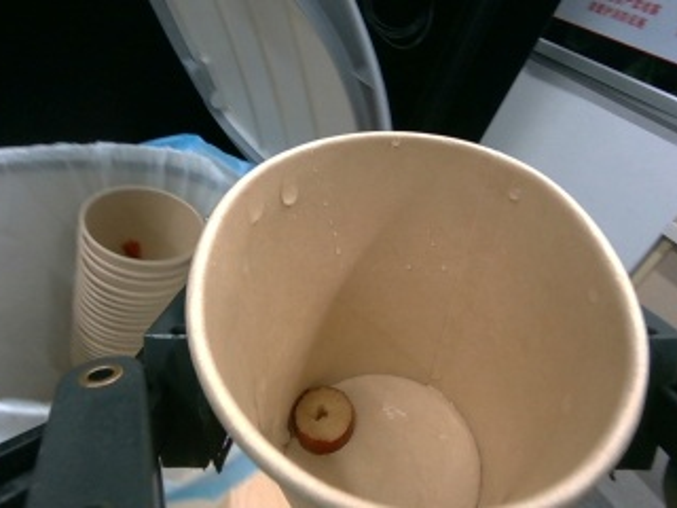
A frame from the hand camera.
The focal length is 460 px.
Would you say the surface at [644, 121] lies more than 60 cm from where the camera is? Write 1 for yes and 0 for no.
1
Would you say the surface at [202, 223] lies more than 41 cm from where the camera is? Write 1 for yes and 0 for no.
0
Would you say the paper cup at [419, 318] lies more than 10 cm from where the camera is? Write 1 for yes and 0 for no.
1
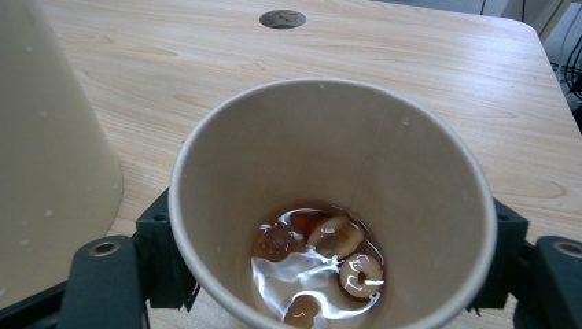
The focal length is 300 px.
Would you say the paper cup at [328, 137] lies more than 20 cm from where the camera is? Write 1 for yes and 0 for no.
0
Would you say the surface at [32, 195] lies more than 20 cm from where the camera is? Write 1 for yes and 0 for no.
0
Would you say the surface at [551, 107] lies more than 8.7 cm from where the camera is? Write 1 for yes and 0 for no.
1
